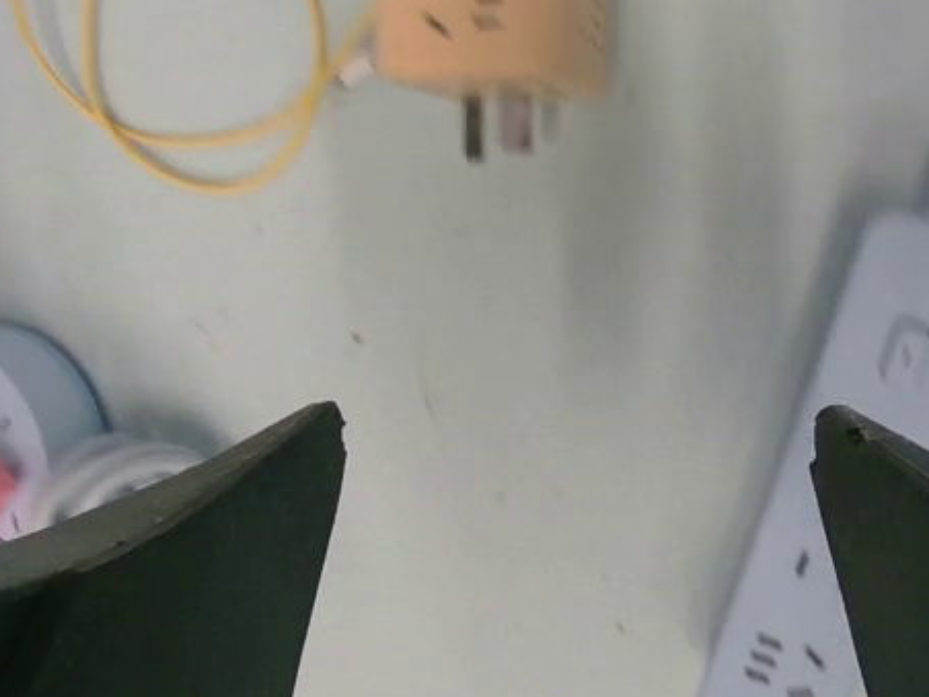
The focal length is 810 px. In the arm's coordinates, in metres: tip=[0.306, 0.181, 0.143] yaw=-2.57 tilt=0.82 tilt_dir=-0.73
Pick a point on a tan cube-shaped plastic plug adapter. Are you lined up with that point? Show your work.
Tan cube-shaped plastic plug adapter: pixel (492, 9)
Spot straight below the gripper: (684, 342)
Gap right in the image ~ -0.041 m
Gap up in the image ~ 0.095 m
Image right, in the arm's axes = (cos(yaw), sin(yaw)) = (cos(-2.57), sin(-2.57)) = (-0.841, -0.541)
Image up, in the arm's axes = (-sin(yaw), cos(yaw)) = (0.541, -0.841)
Move = gap right * image right + gap up * image up = -0.041 * (-0.841, -0.541) + 0.095 * (0.541, -0.841) = (0.086, -0.058) m
Target = tip + move = (0.306, 0.181) + (0.086, -0.058) = (0.392, 0.123) m
Distance to move = sqrt(0.086**2 + (-0.058)**2) = 0.104 m
Lined up (within 0.02 m)? 0.104 >= 0.02, so no
